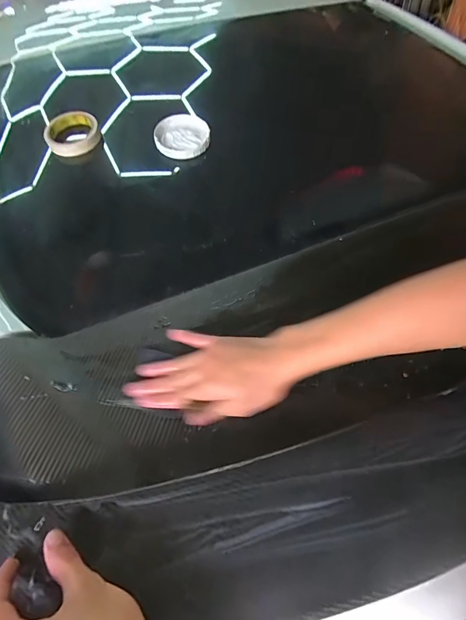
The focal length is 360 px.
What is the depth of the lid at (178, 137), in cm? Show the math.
Endpoints: (153, 136), (210, 136)
Real size ≈ 10.0 cm
Size in pixels = 210 - 153 = 57 px
Depth = focal length × real size / size in pixels = 360 × 10.0 / 57 = 63.2 cm
